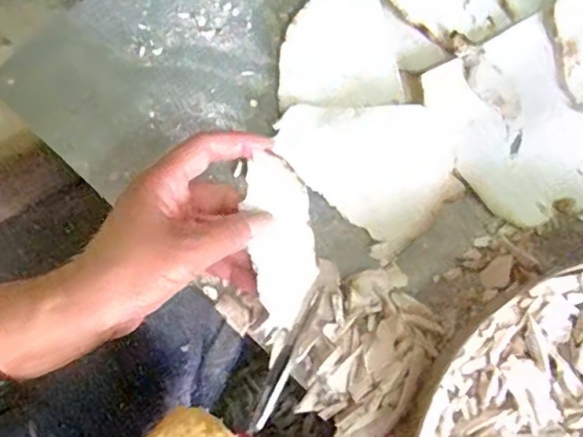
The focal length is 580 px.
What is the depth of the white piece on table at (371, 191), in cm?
41.2
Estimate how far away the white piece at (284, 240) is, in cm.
34.1
